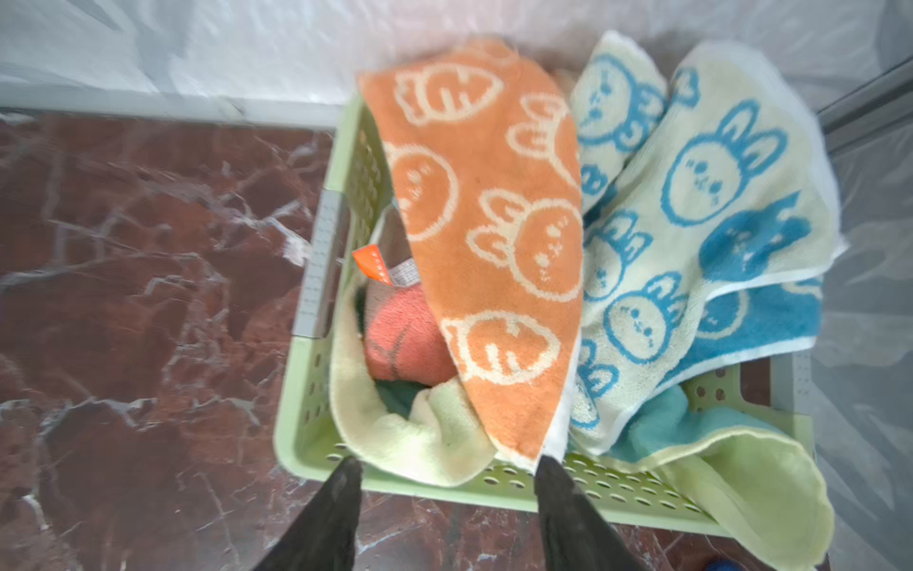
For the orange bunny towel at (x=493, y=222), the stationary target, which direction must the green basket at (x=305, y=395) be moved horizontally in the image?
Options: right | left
right
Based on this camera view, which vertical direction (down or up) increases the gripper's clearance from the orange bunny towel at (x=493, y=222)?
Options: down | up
down
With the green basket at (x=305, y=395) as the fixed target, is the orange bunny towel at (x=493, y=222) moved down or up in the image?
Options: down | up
down
